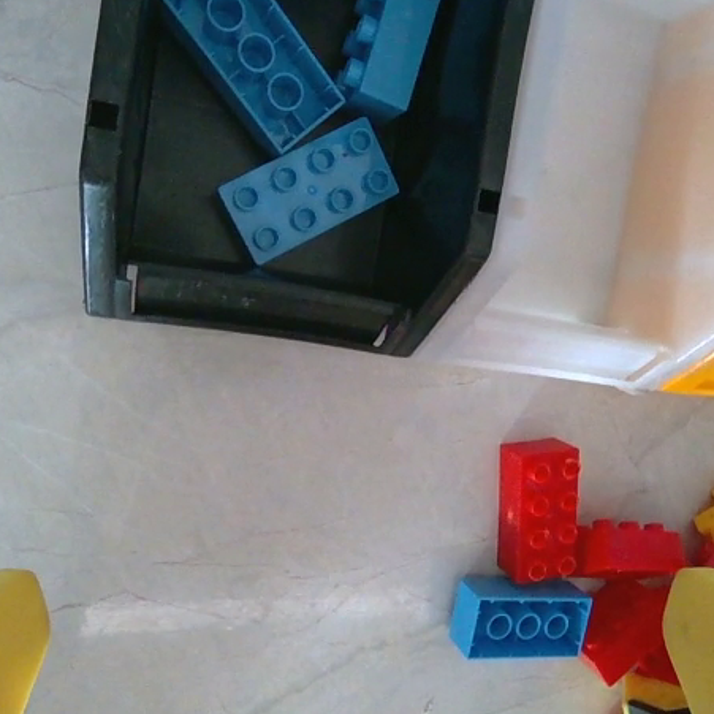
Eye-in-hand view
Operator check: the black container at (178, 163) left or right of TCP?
Left.
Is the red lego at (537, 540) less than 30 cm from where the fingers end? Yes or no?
Yes.
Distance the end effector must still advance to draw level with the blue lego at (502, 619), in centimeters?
14.4 cm.
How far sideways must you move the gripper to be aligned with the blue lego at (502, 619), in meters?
0.072 m right.
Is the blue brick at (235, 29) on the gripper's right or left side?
Left.
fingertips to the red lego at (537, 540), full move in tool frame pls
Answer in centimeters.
8.6 cm right, 12.6 cm down and 15.5 cm forward.
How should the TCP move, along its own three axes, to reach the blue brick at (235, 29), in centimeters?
4.0 cm left, 8.4 cm up and 17.3 cm forward.
